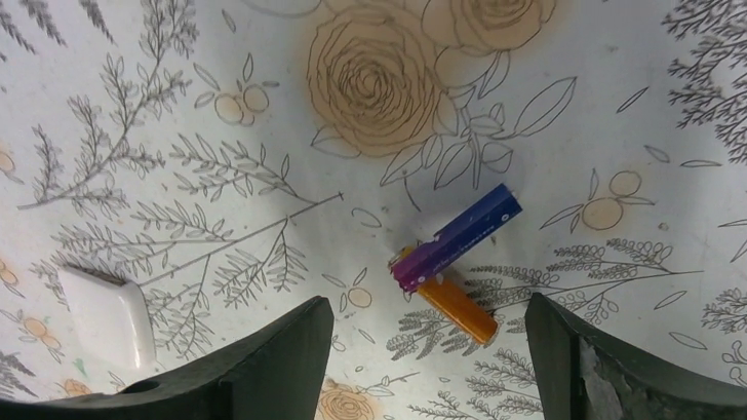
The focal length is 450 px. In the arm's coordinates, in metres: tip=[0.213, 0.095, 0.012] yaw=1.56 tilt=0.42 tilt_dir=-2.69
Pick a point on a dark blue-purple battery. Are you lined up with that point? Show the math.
Dark blue-purple battery: at (459, 238)
Going straight down, the gripper lands at: (429, 304)
Gap right in the picture ~ 0.010 m
Gap up in the picture ~ 0.028 m
Picture right, in the arm's axes = (cos(yaw), sin(yaw)) = (cos(1.56), sin(1.56)) = (0.011, 1.000)
Picture up, in the arm's axes = (-sin(yaw), cos(yaw)) = (-1.000, 0.011)
Move = gap right * picture right + gap up * picture up = 0.010 * (0.011, 1.000) + 0.028 * (-1.000, 0.011) = (-0.028, 0.010) m
New position = tip + move = (0.213, 0.095) + (-0.028, 0.010) = (0.185, 0.105) m
Distance to move = sqrt((-0.028)**2 + 0.010**2) = 0.030 m
Lined up (within 0.02 m)? 0.030 >= 0.02, so no
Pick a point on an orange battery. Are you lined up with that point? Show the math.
Orange battery: at (459, 309)
Going straight down, the gripper lands at: (429, 304)
Gap right in the picture ~ 0.010 m
Gap up in the picture ~ -0.002 m
Picture right, in the arm's axes = (cos(yaw), sin(yaw)) = (cos(1.56), sin(1.56)) = (0.011, 1.000)
Picture up, in the arm's axes = (-sin(yaw), cos(yaw)) = (-1.000, 0.011)
Move = gap right * picture right + gap up * picture up = 0.010 * (0.011, 1.000) + (-0.002) * (-1.000, 0.011) = (0.002, 0.010) m
New position = tip + move = (0.213, 0.095) + (0.002, 0.010) = (0.215, 0.105) m
Distance to move = sqrt(0.002**2 + 0.010**2) = 0.010 m
Lined up (within 0.02 m)? 0.010 < 0.02, so yes
